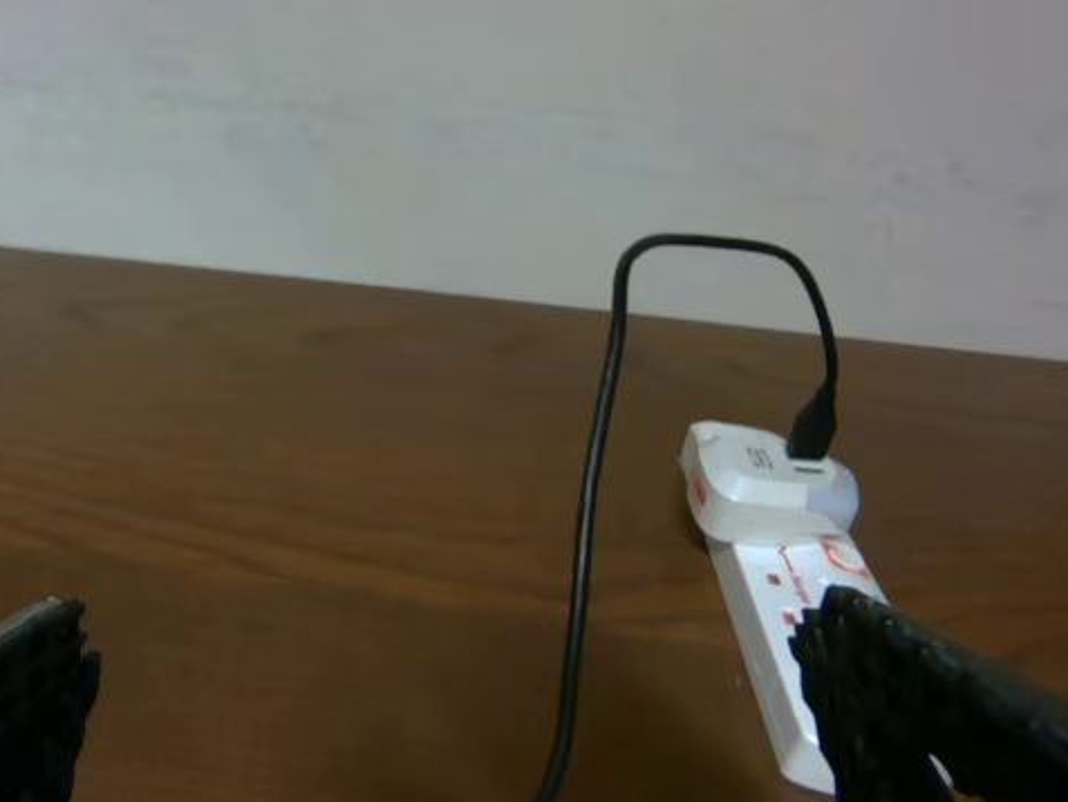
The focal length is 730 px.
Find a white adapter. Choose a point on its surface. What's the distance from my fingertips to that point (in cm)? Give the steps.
Where the fingertips would meet: pixel (426, 666), depth ≈ 9.5 cm
White adapter: pixel (771, 502), depth ≈ 31.8 cm
Ahead = object depth - fingertip depth = 31.8 - 9.5 = 22.3 cm
Right of the fingertips ≈ 15.1 cm
Down from the fingertips ≈ 1.1 cm
Total distance = √(ahead² + right² + down²) = √(22.3² + 15.1² + 1.1²) = 27.0 cm
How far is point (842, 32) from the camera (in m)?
0.491
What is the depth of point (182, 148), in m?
0.594
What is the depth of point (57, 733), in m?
0.084
